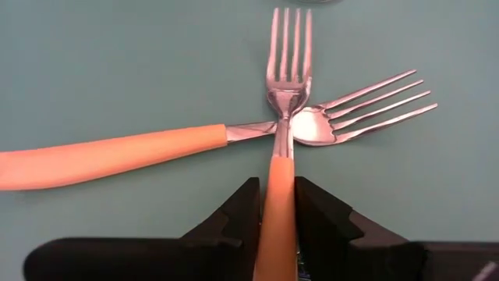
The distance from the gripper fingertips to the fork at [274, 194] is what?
1.3 cm.
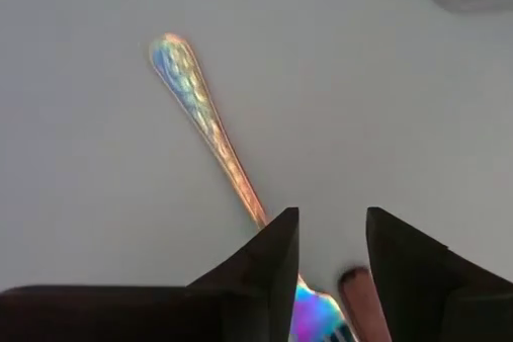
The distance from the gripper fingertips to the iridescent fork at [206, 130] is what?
7.8 cm.
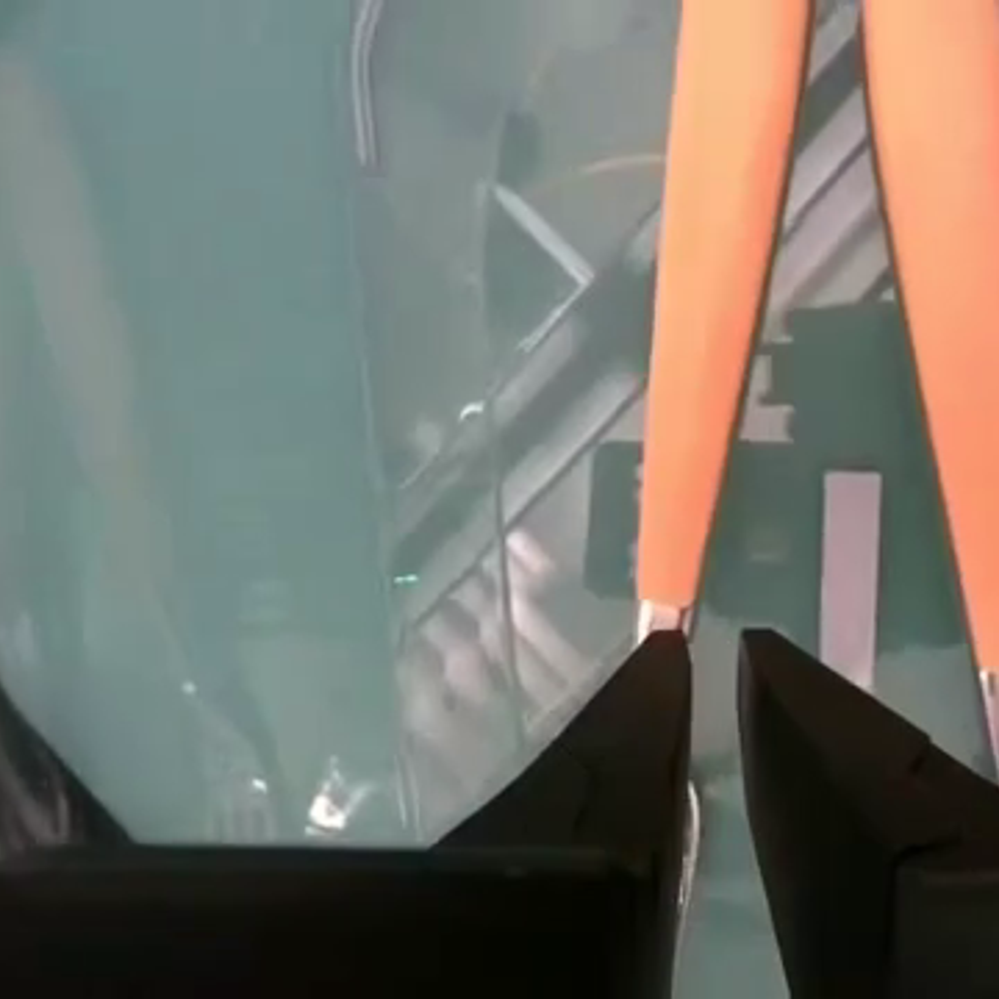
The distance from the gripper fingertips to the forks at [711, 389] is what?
5.3 cm.
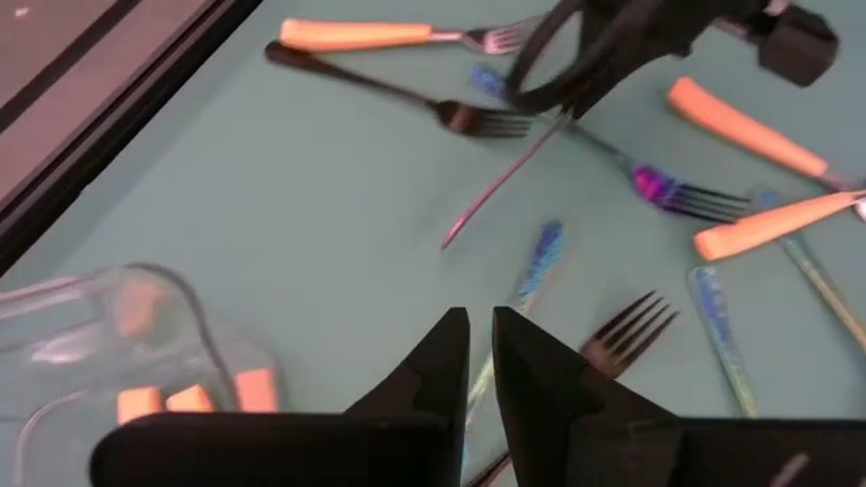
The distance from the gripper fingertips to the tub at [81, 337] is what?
27.4 cm.
